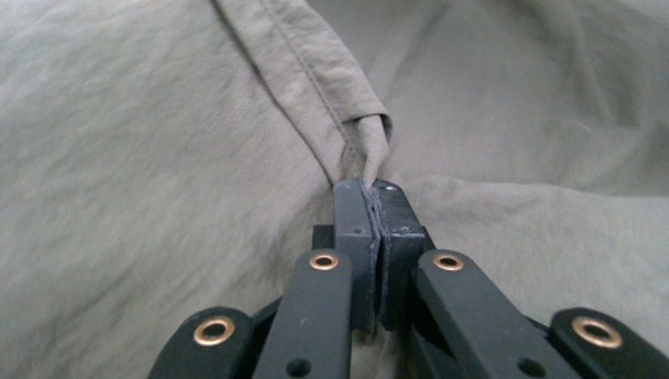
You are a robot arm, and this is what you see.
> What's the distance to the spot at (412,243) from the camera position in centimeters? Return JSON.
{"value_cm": 8.3}
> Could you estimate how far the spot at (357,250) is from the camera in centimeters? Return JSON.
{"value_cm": 8.6}
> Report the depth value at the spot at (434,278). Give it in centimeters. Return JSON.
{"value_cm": 6.9}
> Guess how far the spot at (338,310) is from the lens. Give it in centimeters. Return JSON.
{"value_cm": 6.1}
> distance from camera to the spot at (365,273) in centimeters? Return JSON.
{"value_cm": 8.6}
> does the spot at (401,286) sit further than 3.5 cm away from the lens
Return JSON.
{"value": true}
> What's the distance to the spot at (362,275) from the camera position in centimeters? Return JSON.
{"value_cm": 8.6}
